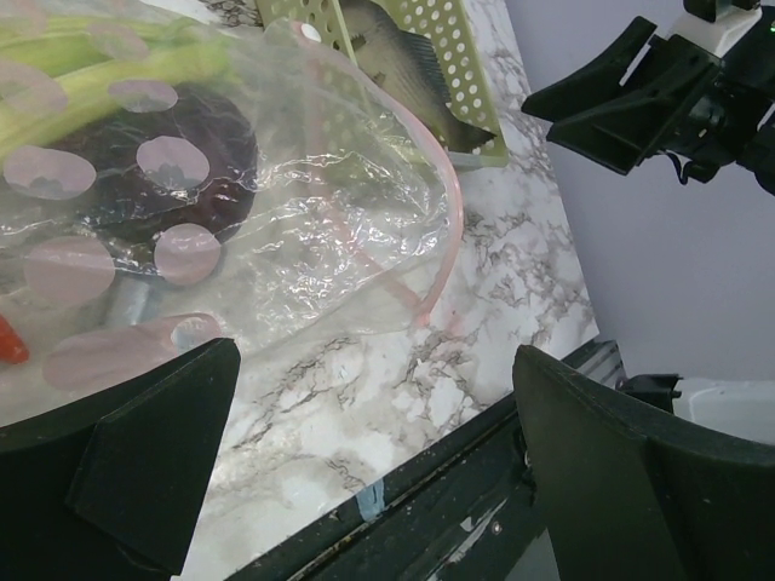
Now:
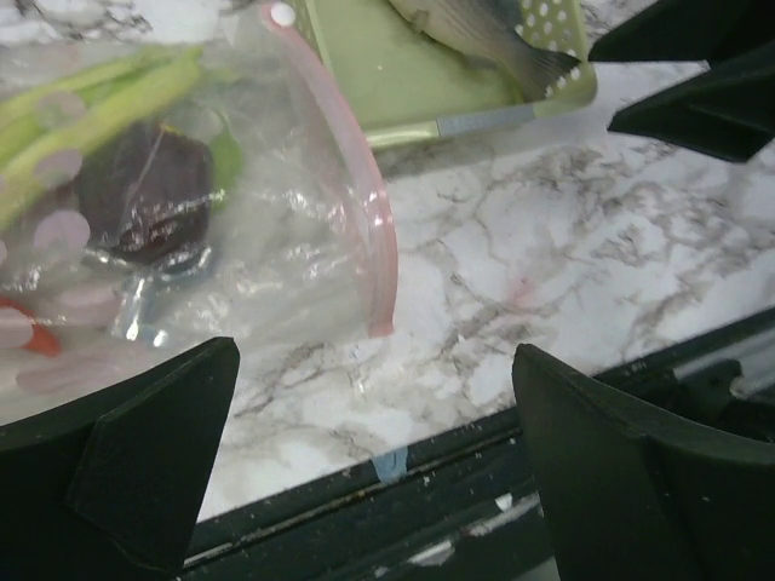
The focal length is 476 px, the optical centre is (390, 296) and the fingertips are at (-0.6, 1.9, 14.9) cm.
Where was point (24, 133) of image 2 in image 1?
[81, 53]
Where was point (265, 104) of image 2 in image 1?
[276, 112]
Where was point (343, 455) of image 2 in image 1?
[339, 488]
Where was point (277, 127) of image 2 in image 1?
[283, 137]
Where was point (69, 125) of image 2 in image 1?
[135, 59]
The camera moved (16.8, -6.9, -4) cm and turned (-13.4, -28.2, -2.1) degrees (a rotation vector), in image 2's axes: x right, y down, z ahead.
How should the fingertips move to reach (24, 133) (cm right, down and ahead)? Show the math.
In image 1: (81, 53)
Lens distortion: small
With the camera's turn undone = (81, 53) rotated by (13.4, 28.2, 2.1) degrees = (339, -57)
Shift in x = 339 − 24 = 315 px
Pixels from centre = 339 − 390 = -51 px
Depth = (focal length × move right − pixels from centre × move ahead) ÷ shift = (476 × 16.8 − (-51) × (-4)) ÷ 315 = (7996.8 − 204) ÷ 315 = 7792.8 ÷ 315 = 24.7 cm
Right of the camera ≈ -19.3 cm
Down from the camera ≈ -8.6 cm
From the fingertips = (right, down, depth) − fingertips = (-19.3, -8.6, 24.7) − (-0.6, 1.9, 14.9) = (-18.7, -10.5, 9.8) cm
Would the fingertips close on that exact spot? no
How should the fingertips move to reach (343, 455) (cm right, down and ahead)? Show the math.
In image 1: (339, 488)
Lens distortion: small
With the camera's turn undone = (339, 488) rotated by (13.4, 28.2, 2.1) degrees = (574, 377)
Shift in x = 574 − 343 = 231 px
Pixels from centre = 574 − 390 = 184 px
Depth = (focal length × move right − pixels from centre × move ahead) ÷ shift = (476 × 16.8 − 184 × (-4)) ÷ 231 = (7996.8 − (-736)) ÷ 231 = 8732.8 ÷ 231 = 37.8 cm
Right of the camera = (x − centre x) × depth ÷ focal length = (343 − 390) × 37.8 ÷ 476 = -3.7 cm
Down from the camera = (y − centre y) × depth ÷ focal length = (455 − 296) × 37.8 ÷ 476 = 12.6 cm
From the fingertips = (right, down, depth) − fingertips = (-3.7, 12.6, 37.8) − (-0.6, 1.9, 14.9) = (-3.1, 10.7, 22.9) cm
Would the fingertips close on that exact spot? no
